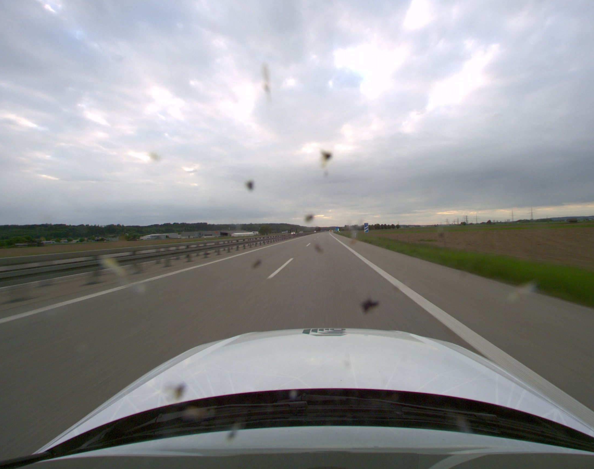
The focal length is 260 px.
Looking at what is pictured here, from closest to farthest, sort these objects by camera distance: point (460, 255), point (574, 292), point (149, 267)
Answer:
point (574, 292), point (460, 255), point (149, 267)

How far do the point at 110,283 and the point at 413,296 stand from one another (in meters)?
9.02

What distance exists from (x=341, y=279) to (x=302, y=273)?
6.07 ft

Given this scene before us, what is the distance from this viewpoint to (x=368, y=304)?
17.7ft

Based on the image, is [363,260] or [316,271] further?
[363,260]

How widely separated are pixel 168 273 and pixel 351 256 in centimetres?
935

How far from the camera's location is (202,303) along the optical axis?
233 inches

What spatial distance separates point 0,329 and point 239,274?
5616 mm

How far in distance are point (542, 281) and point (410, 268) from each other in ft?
14.6

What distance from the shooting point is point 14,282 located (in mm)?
6668

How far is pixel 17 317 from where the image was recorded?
5.45 meters

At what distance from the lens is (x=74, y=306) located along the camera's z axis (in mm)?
6091

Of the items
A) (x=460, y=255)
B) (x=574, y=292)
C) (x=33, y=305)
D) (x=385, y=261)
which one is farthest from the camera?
(x=385, y=261)

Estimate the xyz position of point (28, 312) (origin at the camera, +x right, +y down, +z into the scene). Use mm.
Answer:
(-5279, 1519, 5794)

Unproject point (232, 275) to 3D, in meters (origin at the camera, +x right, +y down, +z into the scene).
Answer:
(-2.26, 1.42, 9.69)

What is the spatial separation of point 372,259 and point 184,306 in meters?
9.96

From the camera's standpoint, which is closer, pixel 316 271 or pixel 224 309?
pixel 224 309

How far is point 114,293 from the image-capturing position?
287 inches

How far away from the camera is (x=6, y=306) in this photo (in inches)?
260

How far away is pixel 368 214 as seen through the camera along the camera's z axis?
1677 inches

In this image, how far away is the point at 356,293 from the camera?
6.27 metres

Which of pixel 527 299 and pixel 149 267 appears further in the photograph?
pixel 149 267

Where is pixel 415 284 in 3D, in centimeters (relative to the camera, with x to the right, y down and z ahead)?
(333, 136, 712)
